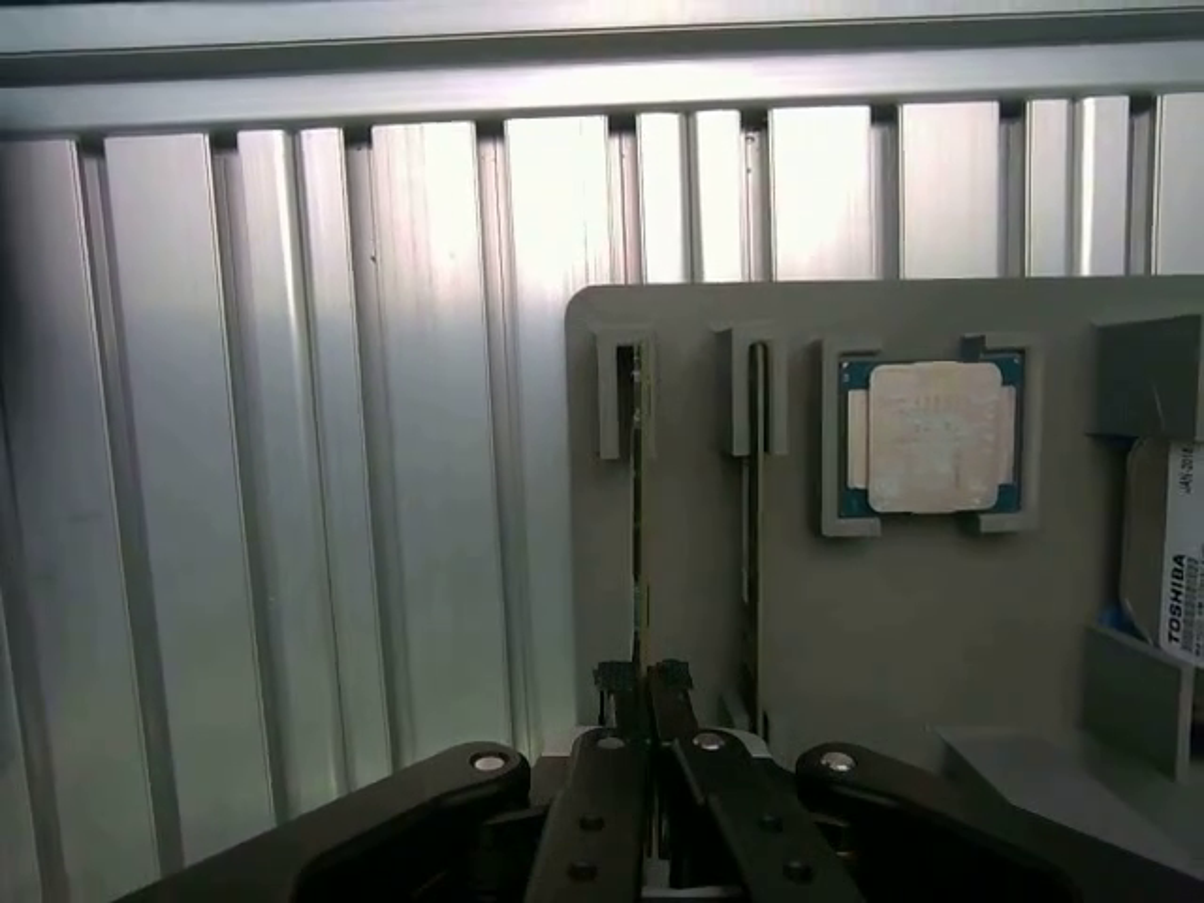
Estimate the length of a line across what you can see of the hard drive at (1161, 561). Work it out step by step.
Real span ≈ 5.9 cm
Edge pixels: (1161, 439), (1161, 648)
Apparent span = 648 - 439 = 209 px
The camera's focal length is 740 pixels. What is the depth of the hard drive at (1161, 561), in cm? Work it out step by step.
Depth = focal length · real span / apparent span = 740 · 5.9 / 209 = 20.9 cm
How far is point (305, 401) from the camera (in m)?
0.229
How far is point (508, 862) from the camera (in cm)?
9.7
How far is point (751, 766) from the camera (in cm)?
10.1
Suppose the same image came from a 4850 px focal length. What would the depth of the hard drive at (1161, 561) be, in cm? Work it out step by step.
Depth = focal length · real span / apparent span = 4850 · 5.9 / 209 = 136.9 cm
